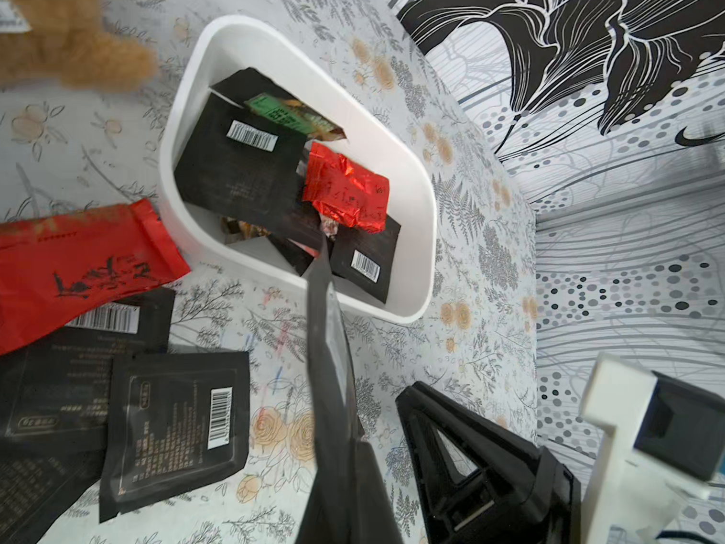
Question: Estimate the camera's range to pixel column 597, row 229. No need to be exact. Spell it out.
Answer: Seventy-three centimetres

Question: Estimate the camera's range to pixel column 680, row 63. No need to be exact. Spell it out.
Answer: Forty-nine centimetres

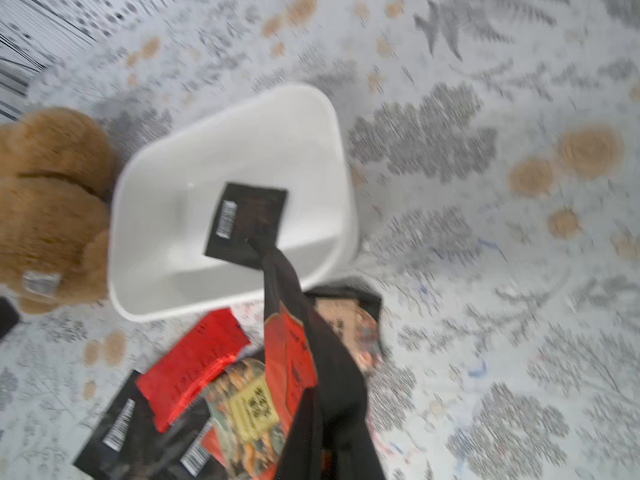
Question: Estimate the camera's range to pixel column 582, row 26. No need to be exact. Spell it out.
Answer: Twenty-three centimetres

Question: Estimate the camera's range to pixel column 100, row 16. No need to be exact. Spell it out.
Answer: Fifty centimetres

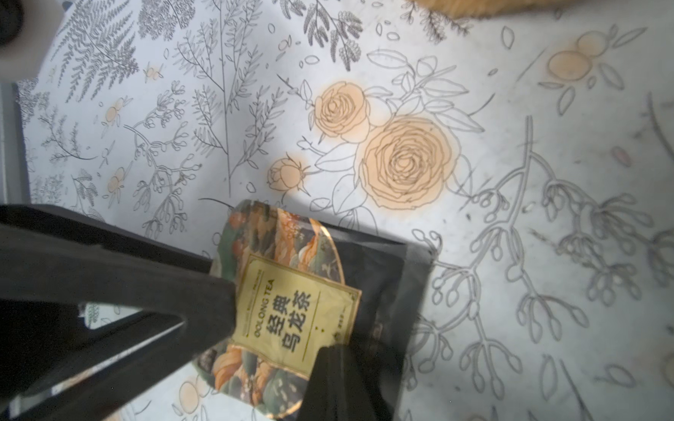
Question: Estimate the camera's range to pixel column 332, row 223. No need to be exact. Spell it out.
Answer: Eleven centimetres

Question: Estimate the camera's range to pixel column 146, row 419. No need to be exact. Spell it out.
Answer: Twelve centimetres

